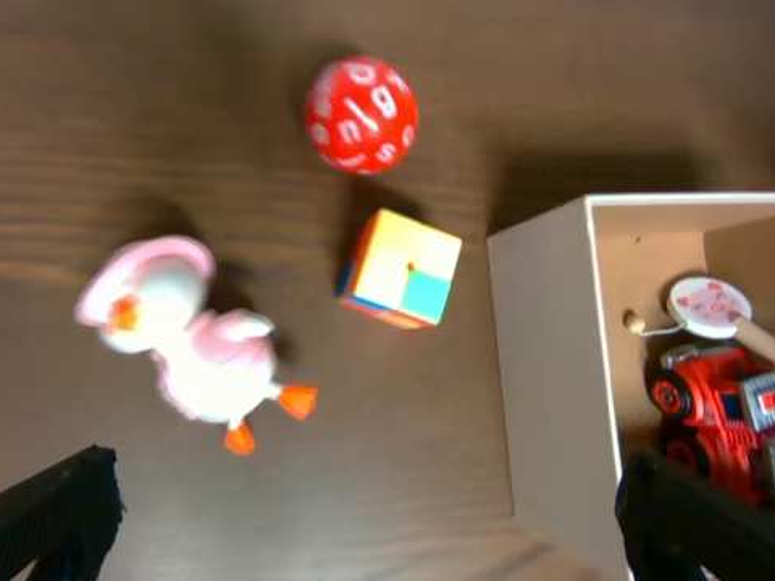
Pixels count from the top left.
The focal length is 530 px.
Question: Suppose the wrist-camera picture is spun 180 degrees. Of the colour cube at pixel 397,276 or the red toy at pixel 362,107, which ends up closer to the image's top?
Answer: the colour cube

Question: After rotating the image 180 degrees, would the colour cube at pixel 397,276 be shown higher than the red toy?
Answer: yes

